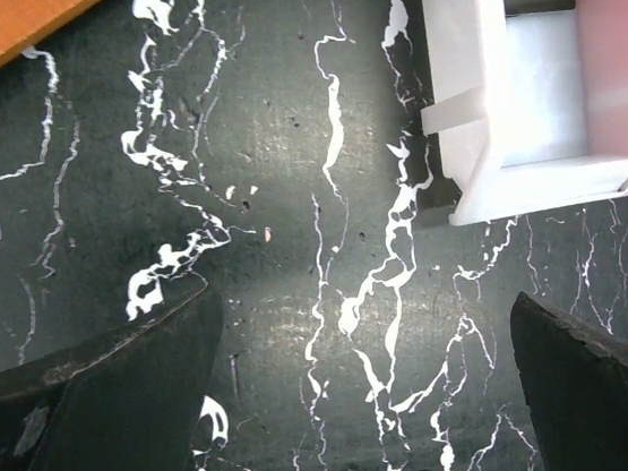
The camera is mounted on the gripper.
How far is the white bin at [471, 131] from me, looking through this camera? (in inches) Answer in JSON. -> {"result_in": 8.6}
How much distance separates the camera from point [86, 59]? (in inches) Answer in JSON. -> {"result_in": 9.5}
Taking depth into account, what's the distance between the white bin at [471, 131] and point [86, 59]? (in inches) Answer in JSON. -> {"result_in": 7.2}
Find the distance between point [246, 146] and the camera. (in inches) Answer in JSON. -> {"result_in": 10.1}
